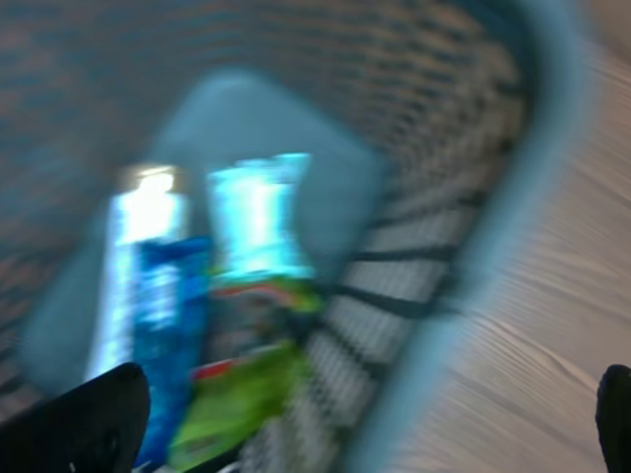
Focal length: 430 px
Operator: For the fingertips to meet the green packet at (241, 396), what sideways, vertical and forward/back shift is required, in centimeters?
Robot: 11.6 to the left, 23.2 down, 21.7 forward
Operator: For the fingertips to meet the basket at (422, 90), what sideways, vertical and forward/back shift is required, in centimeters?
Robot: 3.9 to the right, 3.4 up, 24.3 forward
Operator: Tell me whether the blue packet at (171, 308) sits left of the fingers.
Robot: yes
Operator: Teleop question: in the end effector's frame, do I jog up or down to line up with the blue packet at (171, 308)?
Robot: down
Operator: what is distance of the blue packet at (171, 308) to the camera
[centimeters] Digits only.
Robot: 38.4
